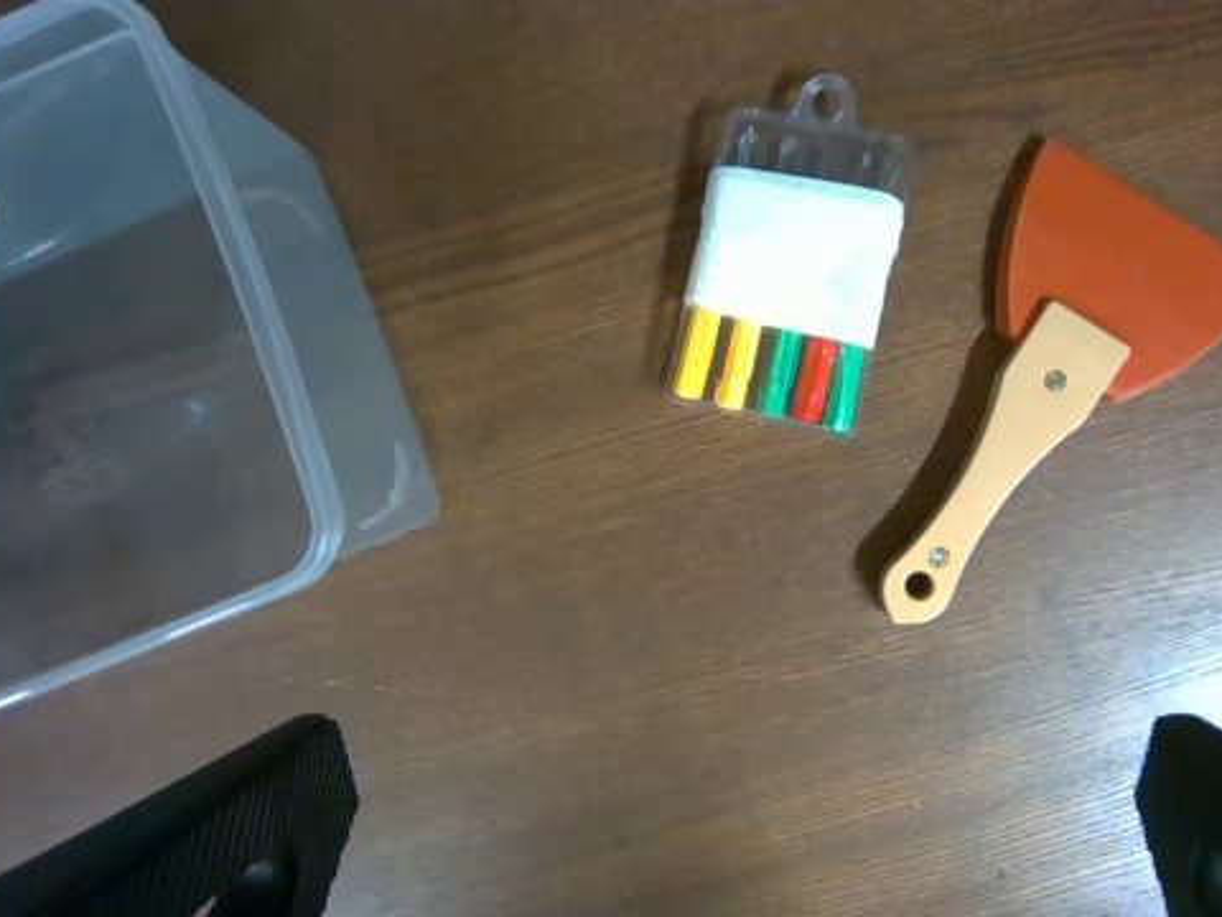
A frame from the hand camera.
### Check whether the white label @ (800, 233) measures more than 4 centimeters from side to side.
yes

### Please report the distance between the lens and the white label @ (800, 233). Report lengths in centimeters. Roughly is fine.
30 centimeters

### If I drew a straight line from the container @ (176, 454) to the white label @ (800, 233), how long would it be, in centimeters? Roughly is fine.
27 centimeters

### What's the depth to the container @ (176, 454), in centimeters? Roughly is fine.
34 centimeters

